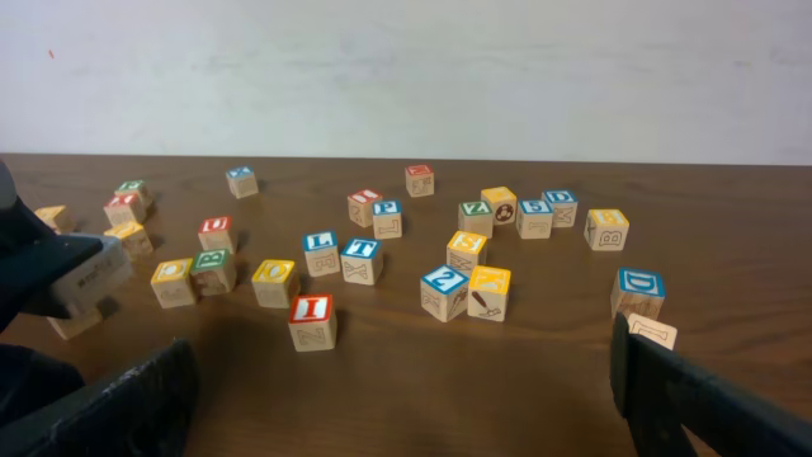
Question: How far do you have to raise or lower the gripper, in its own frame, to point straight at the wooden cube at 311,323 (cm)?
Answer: 11.7 cm down.

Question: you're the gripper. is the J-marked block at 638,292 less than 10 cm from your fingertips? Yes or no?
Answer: No.

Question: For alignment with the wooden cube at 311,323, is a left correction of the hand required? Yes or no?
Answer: Yes.

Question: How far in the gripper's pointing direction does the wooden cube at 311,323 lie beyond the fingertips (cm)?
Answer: Approx. 17.1 cm.

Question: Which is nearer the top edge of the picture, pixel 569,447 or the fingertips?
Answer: The fingertips.

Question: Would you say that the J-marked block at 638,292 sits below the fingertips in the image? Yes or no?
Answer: No.

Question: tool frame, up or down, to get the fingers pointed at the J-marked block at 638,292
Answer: Down.

